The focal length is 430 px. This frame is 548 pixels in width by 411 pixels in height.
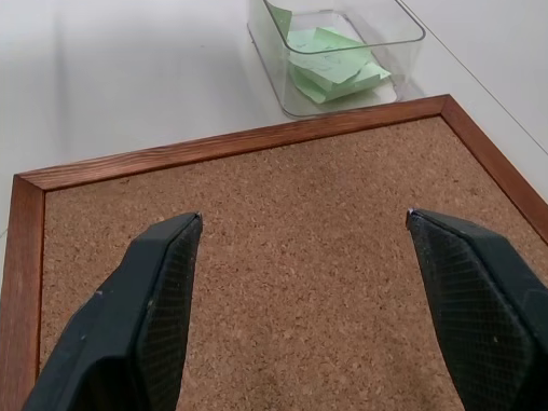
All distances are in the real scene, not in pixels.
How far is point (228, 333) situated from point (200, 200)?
0.08m

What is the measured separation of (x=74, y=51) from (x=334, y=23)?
0.23 metres

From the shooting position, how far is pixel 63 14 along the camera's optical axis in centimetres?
37.1

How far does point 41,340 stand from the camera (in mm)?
189

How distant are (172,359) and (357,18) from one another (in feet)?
1.20

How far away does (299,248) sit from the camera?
223mm

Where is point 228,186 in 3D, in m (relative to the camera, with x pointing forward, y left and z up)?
(0.247, 0.027, 0.011)

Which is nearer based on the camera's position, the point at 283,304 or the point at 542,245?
the point at 283,304

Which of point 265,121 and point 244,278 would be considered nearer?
point 244,278

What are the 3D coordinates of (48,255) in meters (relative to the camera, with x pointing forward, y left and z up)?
(0.214, 0.115, -0.025)

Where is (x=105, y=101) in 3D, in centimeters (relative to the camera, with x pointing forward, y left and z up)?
(30.0, 12.2, 7.5)

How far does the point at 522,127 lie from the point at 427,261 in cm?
26.8

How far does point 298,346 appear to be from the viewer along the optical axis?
0.629 ft

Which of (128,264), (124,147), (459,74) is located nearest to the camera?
(128,264)

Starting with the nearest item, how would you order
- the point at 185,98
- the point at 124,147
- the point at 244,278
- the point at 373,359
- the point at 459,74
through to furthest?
the point at 373,359 → the point at 244,278 → the point at 124,147 → the point at 185,98 → the point at 459,74

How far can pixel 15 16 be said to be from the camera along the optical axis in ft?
1.21

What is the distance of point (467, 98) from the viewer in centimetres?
32.8

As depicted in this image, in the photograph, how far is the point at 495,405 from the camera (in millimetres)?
68

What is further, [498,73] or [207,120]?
[498,73]

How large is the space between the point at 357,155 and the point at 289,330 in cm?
12.2

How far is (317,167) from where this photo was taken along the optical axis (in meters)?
0.26

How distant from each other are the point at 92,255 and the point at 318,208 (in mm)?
123

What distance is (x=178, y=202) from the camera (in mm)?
238
